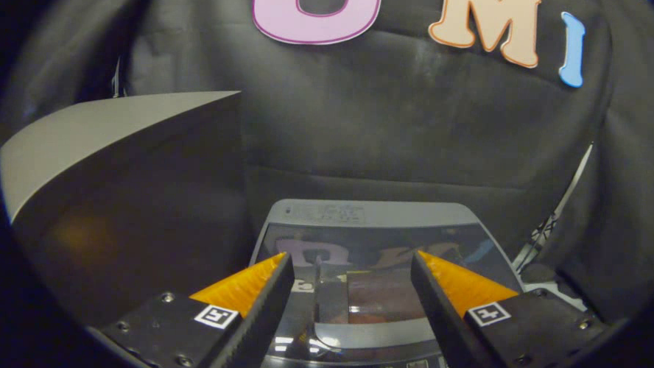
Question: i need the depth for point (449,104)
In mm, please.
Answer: Approx. 365 millimeters

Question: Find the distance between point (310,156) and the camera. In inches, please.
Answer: Approx. 16.8 inches

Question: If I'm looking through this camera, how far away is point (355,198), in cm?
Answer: Approx. 47.0 centimeters

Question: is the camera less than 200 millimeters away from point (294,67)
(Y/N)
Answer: N

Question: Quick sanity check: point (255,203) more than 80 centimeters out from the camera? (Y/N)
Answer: N

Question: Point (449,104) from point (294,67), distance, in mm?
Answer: Approx. 279 millimeters

